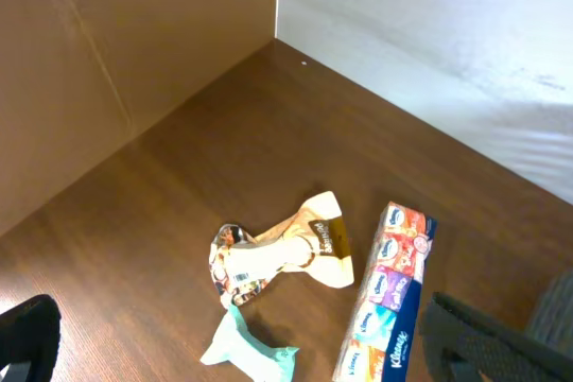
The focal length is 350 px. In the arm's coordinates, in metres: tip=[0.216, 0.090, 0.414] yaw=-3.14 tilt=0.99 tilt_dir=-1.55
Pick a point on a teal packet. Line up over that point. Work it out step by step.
Teal packet: pixel (265, 362)
Spot straight below the gripper: (257, 378)
Error right in the picture ~ 0.010 m
Error up in the picture ~ 0.017 m
Picture right, in the arm's axes = (cos(yaw), sin(yaw)) = (cos(-3.14), sin(-3.14)) = (-1.000, -0.002)
Picture up, in the arm's axes = (-sin(yaw), cos(yaw)) = (0.002, -1.000)
Move = error right * picture right + error up * picture up = 0.010 * (-1.000, -0.002) + 0.017 * (0.002, -1.000) = (-0.010, -0.017) m
Goal = tip + move = (0.216, 0.090) + (-0.010, -0.017) = (0.206, 0.073) m
Length of the move = sqrt((-0.010)**2 + (-0.017)**2) = 0.01972 m
Lined up before the move (within 0.02 m)? 0.01972 < 0.02, so yes
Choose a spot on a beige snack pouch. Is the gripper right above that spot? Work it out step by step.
Beige snack pouch: pixel (302, 245)
Spot straight below the gripper: (257, 378)
Error right in the picture ~ 0.067 m
Error up in the picture ~ 0.176 m
Picture right, in the arm's axes = (cos(yaw), sin(yaw)) = (cos(-3.14), sin(-3.14)) = (-1.000, -0.002)
Picture up, in the arm's axes = (-sin(yaw), cos(yaw)) = (0.002, -1.000)
Move = error right * picture right + error up * picture up = 0.067 * (-1.000, -0.002) + 0.176 * (0.002, -1.000) = (-0.067, -0.176) m
Goal = tip + move = (0.216, 0.090) + (-0.067, -0.176) = (0.149, -0.086) m
Length of the move = sqrt((-0.067)**2 + (-0.176)**2) = 0.188 m
Lined up (within 0.02 m)? 0.188 >= 0.02, so no
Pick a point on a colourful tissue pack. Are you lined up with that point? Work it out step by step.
Colourful tissue pack: pixel (378, 339)
Spot straight below the gripper: (257, 378)
Error right in the picture ~ 0.153 m
Error up in the picture ~ 0.043 m
Picture right, in the arm's axes = (cos(yaw), sin(yaw)) = (cos(-3.14), sin(-3.14)) = (-1.000, -0.002)
Picture up, in the arm's axes = (-sin(yaw), cos(yaw)) = (0.002, -1.000)
Move = error right * picture right + error up * picture up = 0.153 * (-1.000, -0.002) + 0.043 * (0.002, -1.000) = (-0.153, -0.043) m
Goal = tip + move = (0.216, 0.090) + (-0.153, -0.043) = (0.063, 0.047) m
Length of the move = sqrt((-0.153)**2 + (-0.043)**2) = 0.159 m
Lined up (within 0.02 m)? 0.159 >= 0.02, so no
